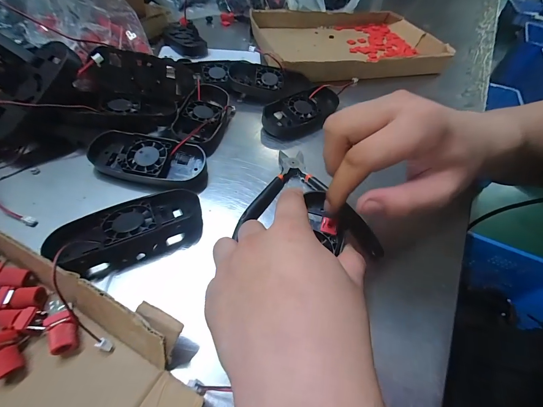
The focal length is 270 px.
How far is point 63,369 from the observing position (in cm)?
16.6

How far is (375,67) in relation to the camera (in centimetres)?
42.6

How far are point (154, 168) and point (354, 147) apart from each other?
18.9 centimetres

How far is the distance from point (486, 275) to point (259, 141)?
104.2 centimetres

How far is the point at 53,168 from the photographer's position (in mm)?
270

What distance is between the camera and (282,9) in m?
0.53

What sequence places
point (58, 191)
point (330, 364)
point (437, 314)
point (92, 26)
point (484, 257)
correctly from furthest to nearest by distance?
point (484, 257), point (92, 26), point (58, 191), point (437, 314), point (330, 364)

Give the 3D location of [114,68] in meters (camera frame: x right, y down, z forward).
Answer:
(-0.178, -0.153, 0.304)

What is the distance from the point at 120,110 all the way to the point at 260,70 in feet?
0.64

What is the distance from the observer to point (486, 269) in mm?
926

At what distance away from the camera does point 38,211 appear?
0.24 metres

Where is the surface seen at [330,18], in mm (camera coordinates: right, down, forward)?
(123, -389, 562)

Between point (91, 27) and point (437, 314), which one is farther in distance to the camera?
point (91, 27)

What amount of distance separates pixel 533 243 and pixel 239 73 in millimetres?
1002

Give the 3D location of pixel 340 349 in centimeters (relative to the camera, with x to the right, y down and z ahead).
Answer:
(3.0, 6.4, 11.6)

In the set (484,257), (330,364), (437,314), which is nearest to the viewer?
(330,364)

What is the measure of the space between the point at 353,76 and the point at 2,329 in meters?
0.49

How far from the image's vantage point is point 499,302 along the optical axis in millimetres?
970

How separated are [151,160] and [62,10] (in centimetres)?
20.3

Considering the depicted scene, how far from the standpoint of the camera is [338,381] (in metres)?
0.10

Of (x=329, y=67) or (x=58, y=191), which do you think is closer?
(x=58, y=191)

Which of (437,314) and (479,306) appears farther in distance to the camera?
(479,306)

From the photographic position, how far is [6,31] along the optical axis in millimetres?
336
